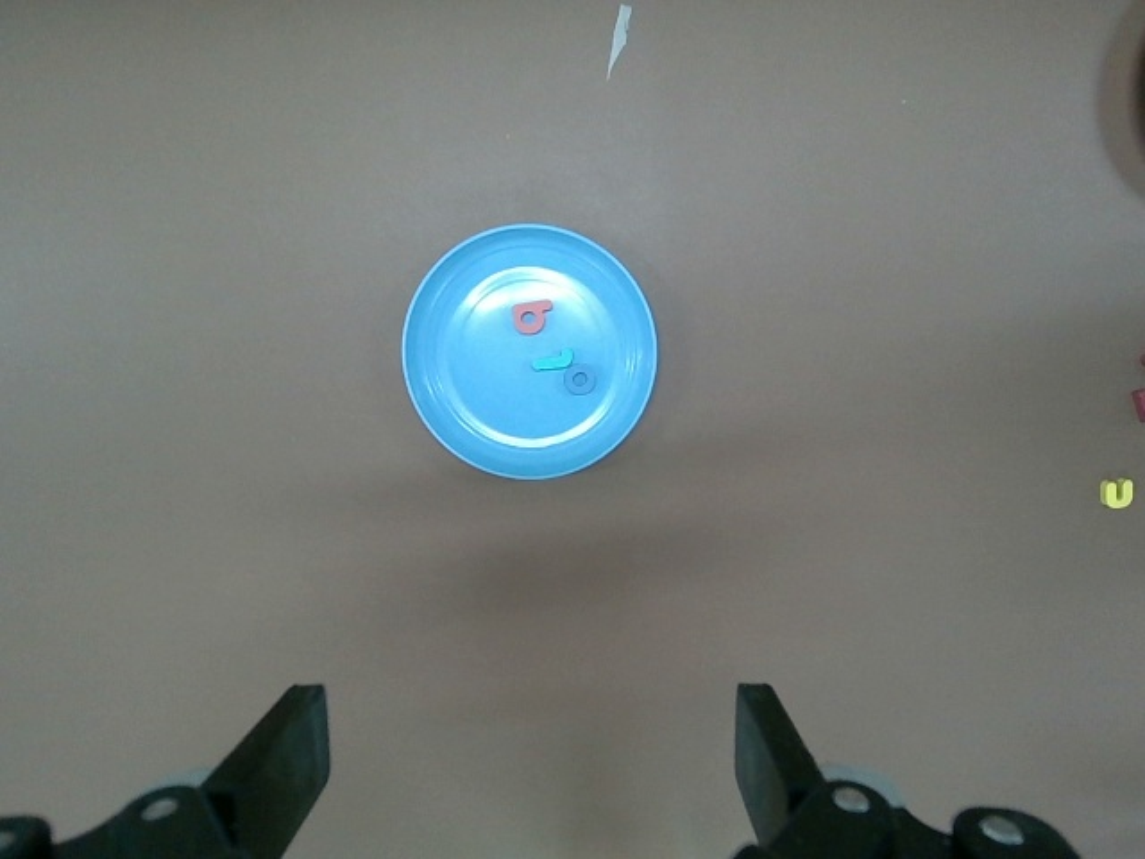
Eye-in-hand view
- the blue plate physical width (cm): 19.6
